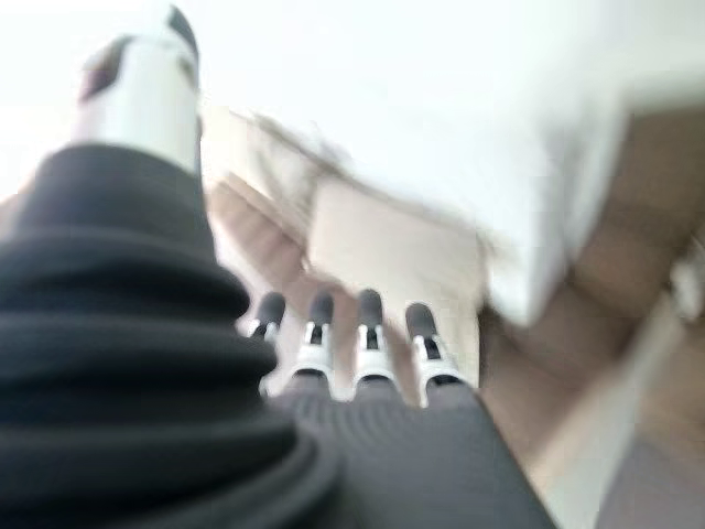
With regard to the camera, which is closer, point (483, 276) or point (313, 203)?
point (483, 276)

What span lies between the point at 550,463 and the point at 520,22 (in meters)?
0.788

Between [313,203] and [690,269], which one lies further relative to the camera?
[313,203]

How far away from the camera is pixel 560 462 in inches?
27.93

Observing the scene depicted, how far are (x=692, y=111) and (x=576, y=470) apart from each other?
2.301ft

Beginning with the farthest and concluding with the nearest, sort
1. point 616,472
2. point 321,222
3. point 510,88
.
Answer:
point 321,222
point 616,472
point 510,88

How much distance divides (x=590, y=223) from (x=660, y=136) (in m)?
0.206

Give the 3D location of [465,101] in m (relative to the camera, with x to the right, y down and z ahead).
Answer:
(0.207, -0.211, 0.526)

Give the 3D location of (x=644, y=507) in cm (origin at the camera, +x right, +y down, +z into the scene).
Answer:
(60.5, 50.8, 65.8)

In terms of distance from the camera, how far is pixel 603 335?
29.71 inches

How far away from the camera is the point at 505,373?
817 millimetres

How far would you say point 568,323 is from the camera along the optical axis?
31.22 inches

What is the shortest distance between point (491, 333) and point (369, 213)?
1.424 ft

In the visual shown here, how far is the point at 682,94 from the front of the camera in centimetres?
47.2

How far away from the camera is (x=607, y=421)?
0.733m

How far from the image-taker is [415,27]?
0.504 m

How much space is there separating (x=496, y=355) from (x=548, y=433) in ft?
0.577

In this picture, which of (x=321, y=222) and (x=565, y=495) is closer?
(x=565, y=495)

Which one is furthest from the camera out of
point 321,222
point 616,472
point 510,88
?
point 321,222

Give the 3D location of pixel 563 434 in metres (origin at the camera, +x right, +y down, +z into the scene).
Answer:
(0.482, 0.396, 0.716)

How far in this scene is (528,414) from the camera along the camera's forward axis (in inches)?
29.93

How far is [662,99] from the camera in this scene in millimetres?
490

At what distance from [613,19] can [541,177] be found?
0.690ft
